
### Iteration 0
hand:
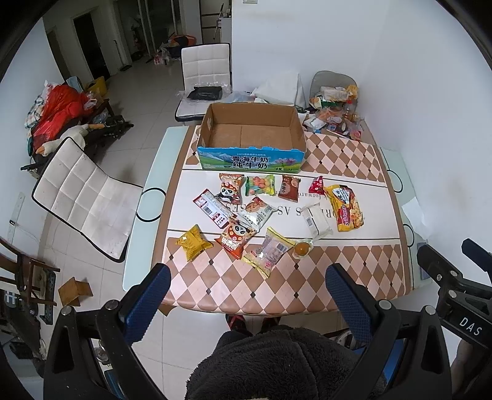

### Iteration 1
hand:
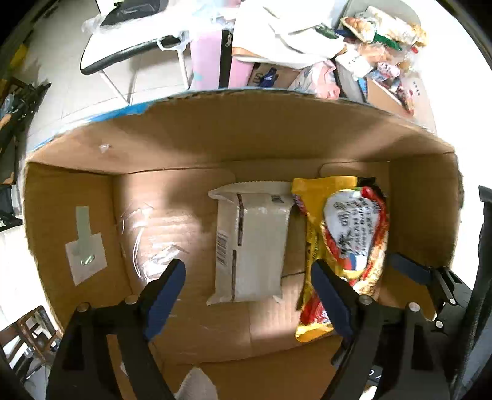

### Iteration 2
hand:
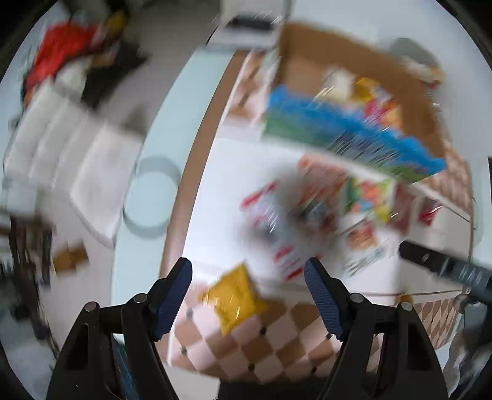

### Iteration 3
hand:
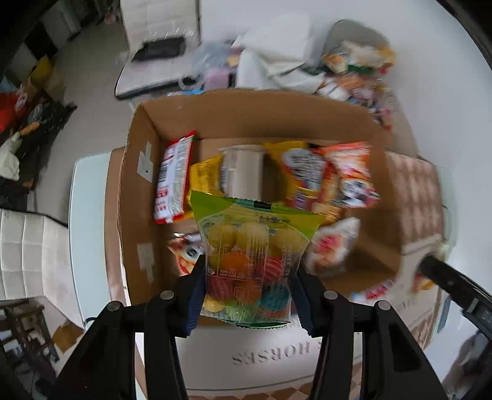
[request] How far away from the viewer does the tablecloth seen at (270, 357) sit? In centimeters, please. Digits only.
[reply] 25.3
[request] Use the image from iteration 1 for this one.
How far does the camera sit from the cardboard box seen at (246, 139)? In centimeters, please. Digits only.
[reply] 10.1
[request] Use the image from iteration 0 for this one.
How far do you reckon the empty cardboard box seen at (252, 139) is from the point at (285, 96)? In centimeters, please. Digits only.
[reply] 65.0
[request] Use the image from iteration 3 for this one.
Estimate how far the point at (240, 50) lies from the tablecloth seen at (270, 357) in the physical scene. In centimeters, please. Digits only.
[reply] 93.4
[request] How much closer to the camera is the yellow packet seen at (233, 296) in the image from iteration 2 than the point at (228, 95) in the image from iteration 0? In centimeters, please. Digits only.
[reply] 93.3
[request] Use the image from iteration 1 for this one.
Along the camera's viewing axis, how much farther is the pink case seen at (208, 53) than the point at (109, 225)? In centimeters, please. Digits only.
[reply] 30.9
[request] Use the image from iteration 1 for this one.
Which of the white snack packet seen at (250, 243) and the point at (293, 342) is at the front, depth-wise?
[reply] white snack packet seen at (250, 243)
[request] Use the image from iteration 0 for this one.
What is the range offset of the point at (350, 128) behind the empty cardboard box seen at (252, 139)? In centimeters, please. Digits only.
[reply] 35.2
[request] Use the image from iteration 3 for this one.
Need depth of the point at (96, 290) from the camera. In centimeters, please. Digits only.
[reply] 23.8
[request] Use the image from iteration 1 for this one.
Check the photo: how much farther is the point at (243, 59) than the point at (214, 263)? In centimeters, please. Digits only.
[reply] 27.7
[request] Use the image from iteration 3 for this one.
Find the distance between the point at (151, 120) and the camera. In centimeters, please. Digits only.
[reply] 21.1
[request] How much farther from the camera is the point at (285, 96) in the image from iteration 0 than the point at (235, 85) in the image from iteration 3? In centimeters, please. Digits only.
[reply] 40.4
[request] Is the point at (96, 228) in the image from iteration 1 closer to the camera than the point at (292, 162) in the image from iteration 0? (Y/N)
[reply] Y.
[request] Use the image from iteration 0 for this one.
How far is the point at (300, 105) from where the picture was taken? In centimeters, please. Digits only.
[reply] 104.6
